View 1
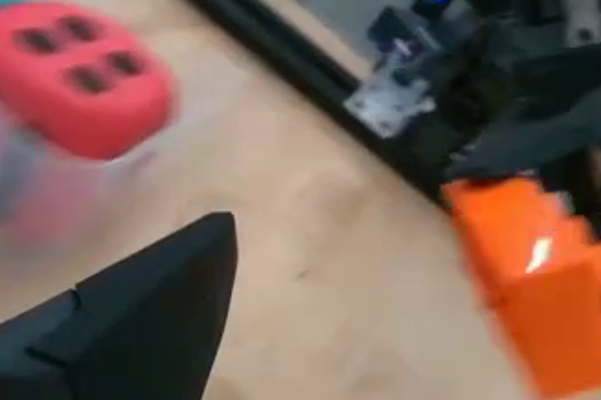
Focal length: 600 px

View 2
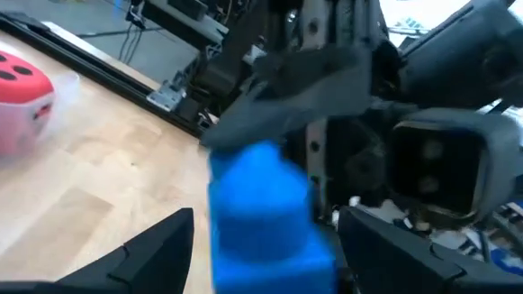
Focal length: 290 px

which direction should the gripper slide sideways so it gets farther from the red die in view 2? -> Right
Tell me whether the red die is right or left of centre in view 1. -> Left
